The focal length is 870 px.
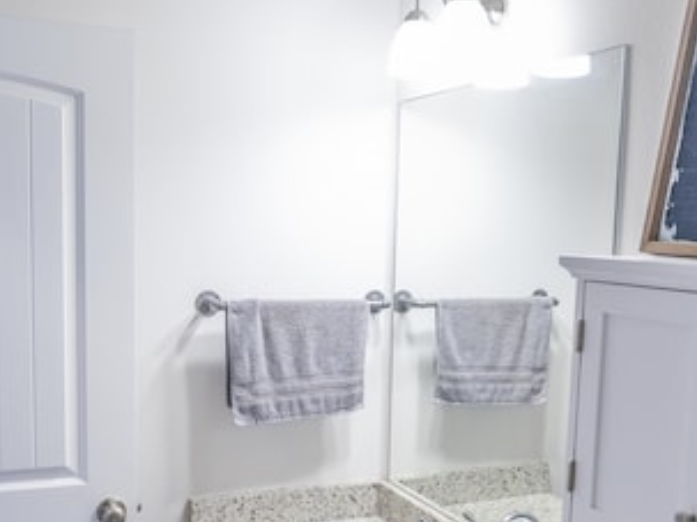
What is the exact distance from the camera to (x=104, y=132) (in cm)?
193

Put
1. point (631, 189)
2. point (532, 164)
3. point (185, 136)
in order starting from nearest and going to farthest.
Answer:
point (631, 189) < point (532, 164) < point (185, 136)

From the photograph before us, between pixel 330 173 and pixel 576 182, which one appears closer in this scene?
pixel 576 182

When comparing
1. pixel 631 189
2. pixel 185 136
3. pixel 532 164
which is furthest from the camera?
pixel 185 136

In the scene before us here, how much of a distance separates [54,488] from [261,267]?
0.73m

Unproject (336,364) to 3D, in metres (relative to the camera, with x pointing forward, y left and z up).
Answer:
(2.22, 0.03, -0.27)

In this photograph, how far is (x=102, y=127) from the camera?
6.33 feet

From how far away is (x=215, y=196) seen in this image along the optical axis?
7.24 ft

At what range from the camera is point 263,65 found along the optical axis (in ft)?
7.36

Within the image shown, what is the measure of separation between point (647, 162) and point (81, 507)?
140cm

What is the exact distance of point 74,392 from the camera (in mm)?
1948

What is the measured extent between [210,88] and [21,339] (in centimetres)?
76

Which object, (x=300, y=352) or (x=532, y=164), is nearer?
(x=532, y=164)

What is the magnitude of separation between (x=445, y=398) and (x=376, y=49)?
3.08ft

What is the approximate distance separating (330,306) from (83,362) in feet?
2.00

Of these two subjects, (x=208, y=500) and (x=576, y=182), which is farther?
(x=208, y=500)

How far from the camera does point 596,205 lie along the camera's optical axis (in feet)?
5.31

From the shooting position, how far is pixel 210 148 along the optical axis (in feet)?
7.22

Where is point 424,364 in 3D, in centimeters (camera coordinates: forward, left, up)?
(225, -20, -27)

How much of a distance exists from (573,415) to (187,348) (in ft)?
3.97

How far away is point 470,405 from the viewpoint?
205cm

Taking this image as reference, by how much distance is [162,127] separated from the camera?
84.8 inches

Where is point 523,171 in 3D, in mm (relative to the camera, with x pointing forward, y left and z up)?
(1871, -375, 190)
